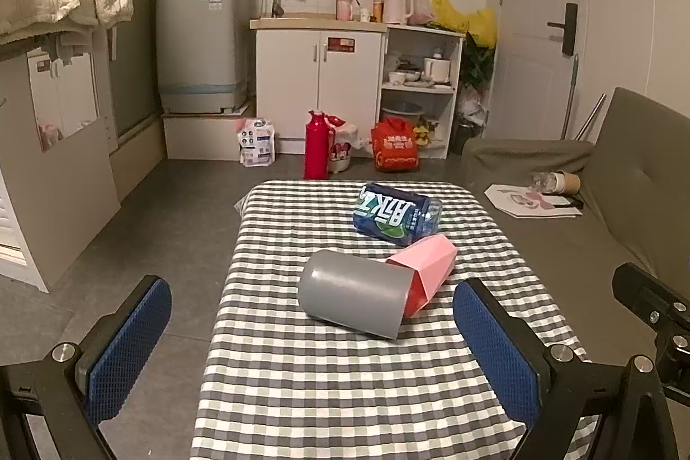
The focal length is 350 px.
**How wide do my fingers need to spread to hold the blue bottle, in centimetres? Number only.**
7.0

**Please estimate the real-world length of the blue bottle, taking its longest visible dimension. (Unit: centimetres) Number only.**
11.5

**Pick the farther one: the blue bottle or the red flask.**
red flask

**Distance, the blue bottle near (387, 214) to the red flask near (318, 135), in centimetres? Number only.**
124.1

